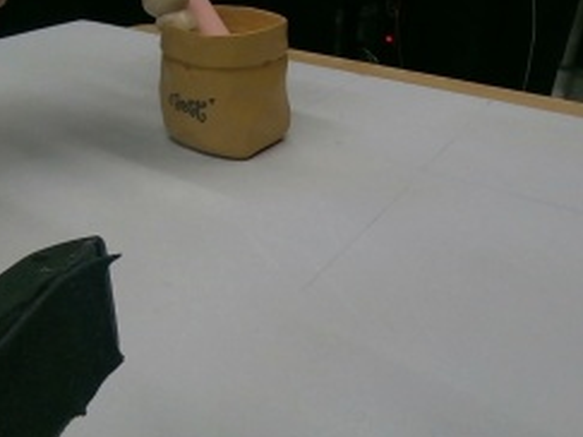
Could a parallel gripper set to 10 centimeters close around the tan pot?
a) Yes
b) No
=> a)
